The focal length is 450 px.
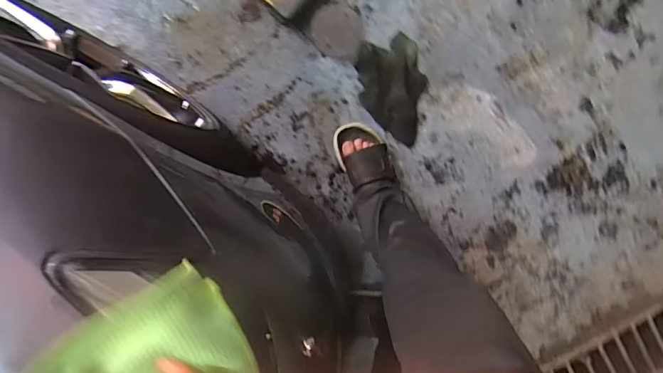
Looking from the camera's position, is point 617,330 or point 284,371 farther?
point 617,330

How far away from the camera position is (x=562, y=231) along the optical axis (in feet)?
3.659

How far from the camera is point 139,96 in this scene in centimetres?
76.3

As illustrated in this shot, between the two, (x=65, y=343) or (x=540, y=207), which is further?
(x=540, y=207)

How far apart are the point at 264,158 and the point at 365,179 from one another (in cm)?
25.0

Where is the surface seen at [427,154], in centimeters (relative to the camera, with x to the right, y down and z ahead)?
(23.2, -7.8, 109.5)

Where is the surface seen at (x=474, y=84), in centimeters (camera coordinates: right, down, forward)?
(33.6, -24.0, 106.5)

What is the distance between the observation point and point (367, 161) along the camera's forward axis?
1.051m

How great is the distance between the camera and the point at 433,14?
1.048 meters

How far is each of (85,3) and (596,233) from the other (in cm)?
133.0

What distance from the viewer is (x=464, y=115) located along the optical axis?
108.0cm

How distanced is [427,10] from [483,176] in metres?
0.415

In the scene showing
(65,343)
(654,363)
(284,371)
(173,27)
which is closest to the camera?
(65,343)

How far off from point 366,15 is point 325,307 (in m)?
0.700

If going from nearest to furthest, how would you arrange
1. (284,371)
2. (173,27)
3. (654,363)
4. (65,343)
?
(65,343) → (284,371) → (173,27) → (654,363)

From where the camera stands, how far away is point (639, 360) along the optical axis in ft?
3.807

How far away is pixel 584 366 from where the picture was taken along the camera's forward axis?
3.840 ft

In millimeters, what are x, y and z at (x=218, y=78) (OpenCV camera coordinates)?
(-265, -253, 1063)

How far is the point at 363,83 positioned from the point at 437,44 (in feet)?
0.649

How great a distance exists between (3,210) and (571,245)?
115.5 centimetres

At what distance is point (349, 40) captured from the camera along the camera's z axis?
921 mm

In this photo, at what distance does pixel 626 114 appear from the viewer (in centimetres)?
106.6

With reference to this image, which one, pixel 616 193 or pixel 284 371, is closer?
pixel 284 371
